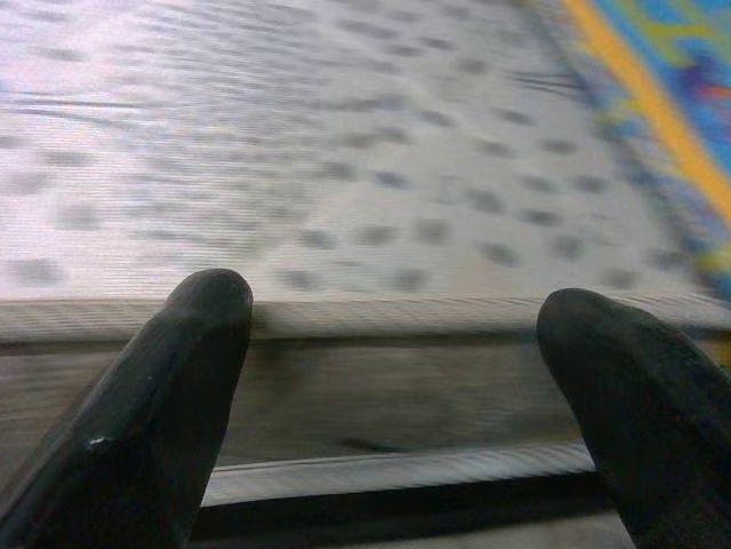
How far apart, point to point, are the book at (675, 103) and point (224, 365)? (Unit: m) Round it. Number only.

0.17

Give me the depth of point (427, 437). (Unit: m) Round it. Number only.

0.14

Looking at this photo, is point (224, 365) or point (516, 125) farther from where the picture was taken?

point (516, 125)

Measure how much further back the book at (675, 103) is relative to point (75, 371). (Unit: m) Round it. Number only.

0.05

